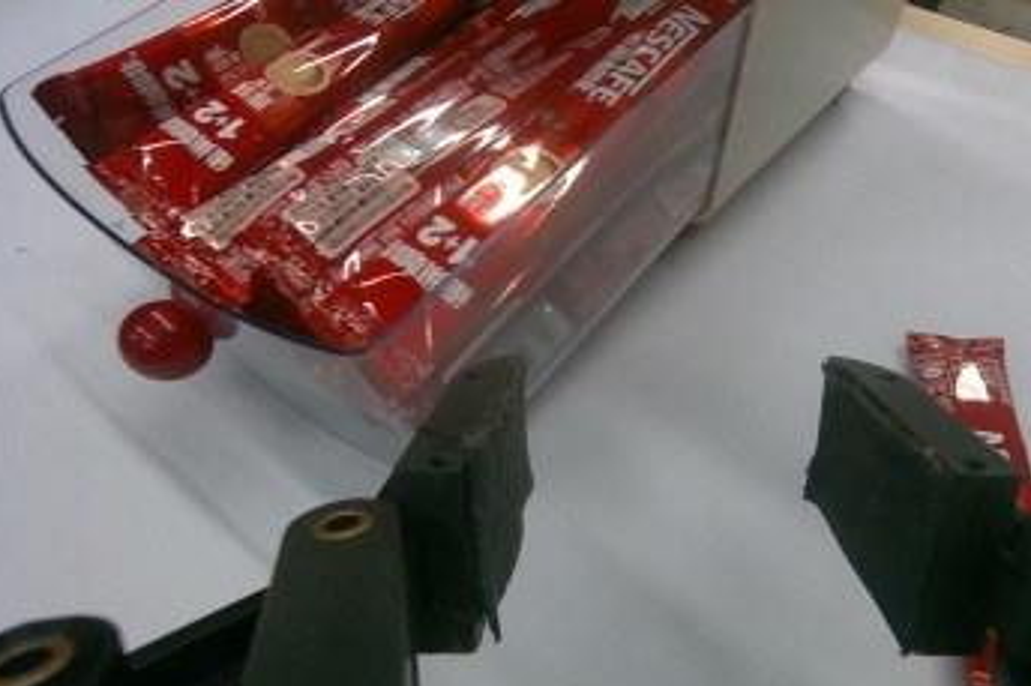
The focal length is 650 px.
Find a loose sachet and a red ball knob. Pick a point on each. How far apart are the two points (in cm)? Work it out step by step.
Loose sachet: pixel (969, 381), depth ≈ 17.2 cm
Red ball knob: pixel (166, 340), depth ≈ 13.2 cm
Offset in the image plane ≈ 18.6 cm
Depth offset = 17.2 - 13.2 = 4.0 cm
Total distance = √(offset in the image plane² + depth offset²) = √(18.6² + 4.0²) = 19.0 cm
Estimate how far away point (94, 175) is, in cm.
14.8
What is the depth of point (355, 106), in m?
0.166
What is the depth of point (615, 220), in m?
0.158
